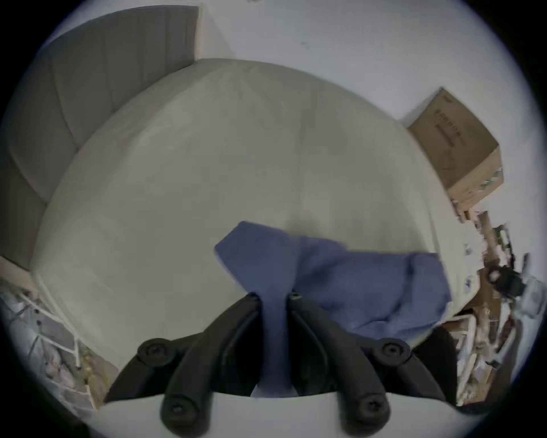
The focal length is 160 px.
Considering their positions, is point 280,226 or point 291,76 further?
point 291,76

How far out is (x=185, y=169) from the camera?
210 mm

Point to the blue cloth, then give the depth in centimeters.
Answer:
(355, 282), 19.7 centimeters

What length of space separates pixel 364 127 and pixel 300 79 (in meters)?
0.38

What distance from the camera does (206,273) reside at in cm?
16.2

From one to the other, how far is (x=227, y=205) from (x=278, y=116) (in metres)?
0.26

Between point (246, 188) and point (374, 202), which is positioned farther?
point (374, 202)

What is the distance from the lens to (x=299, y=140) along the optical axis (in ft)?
0.98

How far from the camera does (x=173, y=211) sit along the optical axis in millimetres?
181

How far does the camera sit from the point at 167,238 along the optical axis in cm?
16.5

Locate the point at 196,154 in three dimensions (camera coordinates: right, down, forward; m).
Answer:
(-0.124, -0.105, 0.227)

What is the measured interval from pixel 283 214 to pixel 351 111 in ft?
1.88

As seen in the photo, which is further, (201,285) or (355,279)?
(355,279)

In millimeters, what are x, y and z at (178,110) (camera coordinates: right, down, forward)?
(-215, -247, 271)

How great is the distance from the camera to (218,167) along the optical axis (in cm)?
22.6

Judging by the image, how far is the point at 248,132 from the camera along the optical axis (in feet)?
0.90

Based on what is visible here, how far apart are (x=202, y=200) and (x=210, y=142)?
118 millimetres

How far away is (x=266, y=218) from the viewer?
0.684ft
